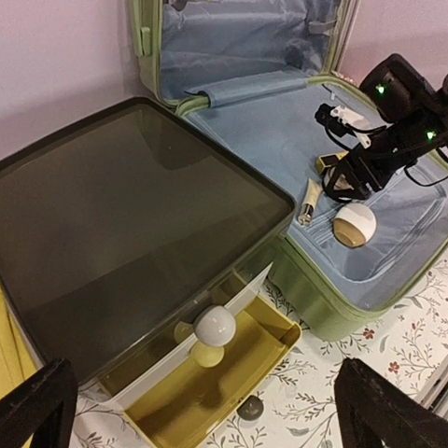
### If you had to nudge the cream tube out of the gripper's reach, which direction, left or right, in the camera frame would you nudge it?
right

### If the image were flipped vertically, which would be further left, the cream tube or the white knob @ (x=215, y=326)?
the white knob

### Suppose a radar at the camera lens pinged once. Would the echo off the cream tube arrive before the echo off the white knob?
no

### If the robot must leave behind whichever item appears nearer the bottom of the photo, which of the cream tube or the white knob does it take?
the cream tube

